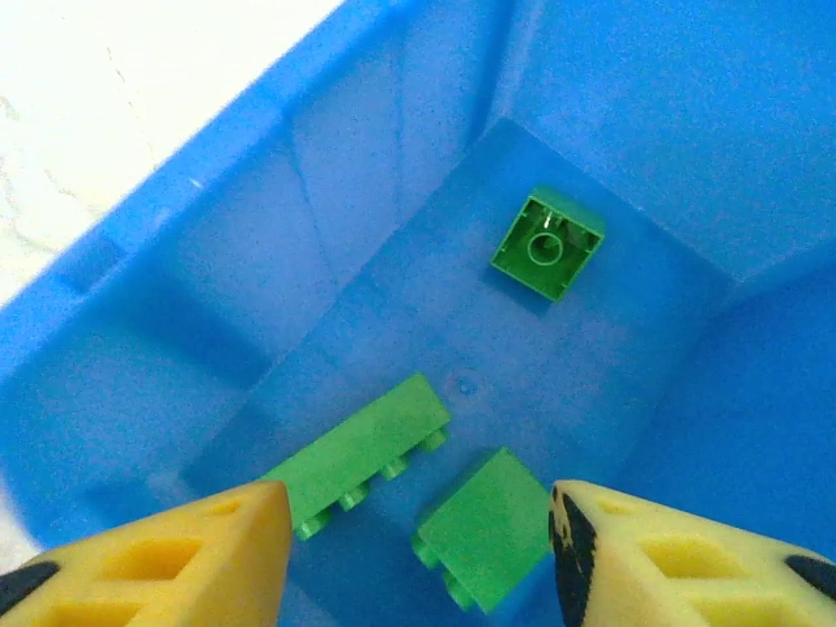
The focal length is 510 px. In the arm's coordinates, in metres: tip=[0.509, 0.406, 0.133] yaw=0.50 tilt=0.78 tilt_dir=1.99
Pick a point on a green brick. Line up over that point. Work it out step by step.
Green brick: at (486, 534)
Where the gripper would land: (395, 497)
Gap right in the image ≈ 0.026 m
Gap up in the image ≈ -0.010 m
Image right, in the arm's axes = (cos(yaw), sin(yaw)) = (cos(0.50), sin(0.50)) = (0.878, 0.479)
Image up, in the arm's axes = (-sin(yaw), cos(yaw)) = (-0.479, 0.878)
Move = gap right * image right + gap up * image up = 0.026 * (0.878, 0.479) + (-0.010) * (-0.479, 0.878) = (0.028, 0.004) m
New position = tip + move = (0.509, 0.406) + (0.028, 0.004) = (0.537, 0.410) m
Length of the move = sqrt(0.028^2 + 0.004^2) = 0.028 m
Already lined up (within 0.02 m)? 0.028 >= 0.02, so no
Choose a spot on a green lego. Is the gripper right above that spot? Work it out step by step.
Green lego: at (555, 234)
Where the gripper would land: (395, 497)
Gap right in the image ≈ 0.058 m
Gap up in the image ≈ 0.095 m
Image right, in the arm's axes = (cos(yaw), sin(yaw)) = (cos(0.50), sin(0.50)) = (0.878, 0.479)
Image up, in the arm's axes = (-sin(yaw), cos(yaw)) = (-0.479, 0.878)
Move = gap right * image right + gap up * image up = 0.058 * (0.878, 0.479) + 0.095 * (-0.479, 0.878) = (0.005, 0.111) m
New position = tip + move = (0.509, 0.406) + (0.005, 0.111) = (0.514, 0.517) m
Length of the move = sqrt(0.005^2 + 0.111^2) = 0.111 m
Lined up (within 0.02 m)? 0.111 >= 0.02, so no
